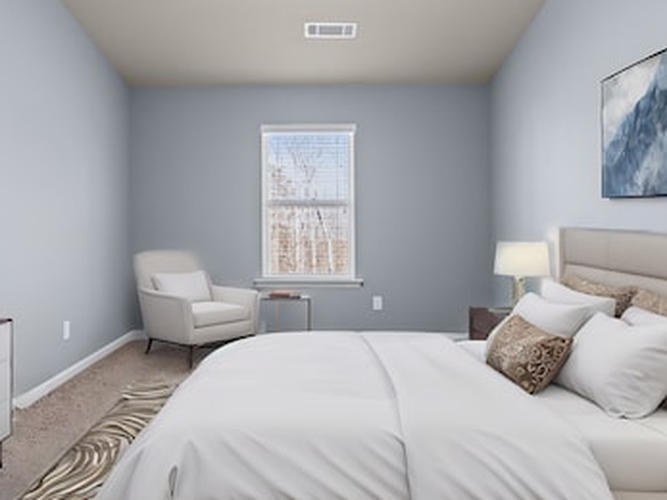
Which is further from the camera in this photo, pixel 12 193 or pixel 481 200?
pixel 481 200

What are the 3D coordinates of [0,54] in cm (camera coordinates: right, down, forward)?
(-194, -113, 384)

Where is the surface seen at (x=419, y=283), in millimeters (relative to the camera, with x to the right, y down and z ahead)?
(817, 321, 6471)

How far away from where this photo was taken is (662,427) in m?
2.37

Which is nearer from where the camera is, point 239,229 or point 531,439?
point 531,439

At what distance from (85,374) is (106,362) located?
1.37ft

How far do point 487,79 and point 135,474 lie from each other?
513cm

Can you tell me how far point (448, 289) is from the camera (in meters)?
6.46

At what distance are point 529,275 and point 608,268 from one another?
893 millimetres

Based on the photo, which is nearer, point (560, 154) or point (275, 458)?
point (275, 458)

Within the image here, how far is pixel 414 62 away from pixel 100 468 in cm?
426

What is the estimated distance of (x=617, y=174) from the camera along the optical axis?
3.74 meters

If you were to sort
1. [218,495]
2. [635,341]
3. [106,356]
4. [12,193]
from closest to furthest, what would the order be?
[218,495]
[635,341]
[12,193]
[106,356]

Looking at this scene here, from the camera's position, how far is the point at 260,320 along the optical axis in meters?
6.31

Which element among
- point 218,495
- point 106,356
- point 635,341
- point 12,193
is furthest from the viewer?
point 106,356

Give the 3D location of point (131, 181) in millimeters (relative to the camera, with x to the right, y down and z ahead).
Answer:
(-1955, -659, 6426)

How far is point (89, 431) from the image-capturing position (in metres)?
3.56

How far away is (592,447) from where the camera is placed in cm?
225

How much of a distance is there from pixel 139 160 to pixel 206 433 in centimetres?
469

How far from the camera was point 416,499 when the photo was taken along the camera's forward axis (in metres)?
2.13

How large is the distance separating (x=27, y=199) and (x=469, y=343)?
2.84 meters

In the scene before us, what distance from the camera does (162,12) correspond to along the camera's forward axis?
5.01m

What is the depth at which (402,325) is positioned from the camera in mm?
6471
